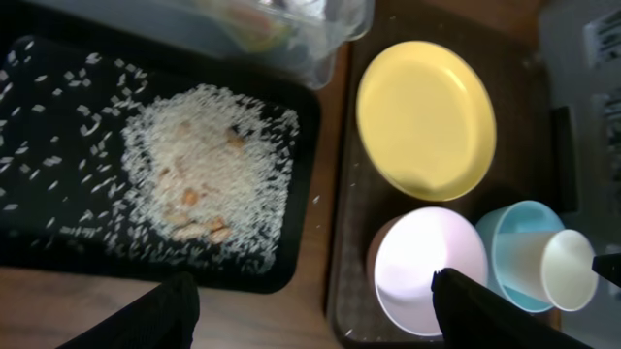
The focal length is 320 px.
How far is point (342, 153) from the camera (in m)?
0.334
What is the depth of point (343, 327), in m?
0.312
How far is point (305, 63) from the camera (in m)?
0.305
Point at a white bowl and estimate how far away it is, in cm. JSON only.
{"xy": [428, 241], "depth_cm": 34.3}
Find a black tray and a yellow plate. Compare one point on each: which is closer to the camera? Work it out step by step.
Black tray: at (29, 251), depth ≈ 23.9 cm
Yellow plate: at (423, 108), depth ≈ 37.4 cm
Depths: 23.9 < 37.4
Answer: black tray
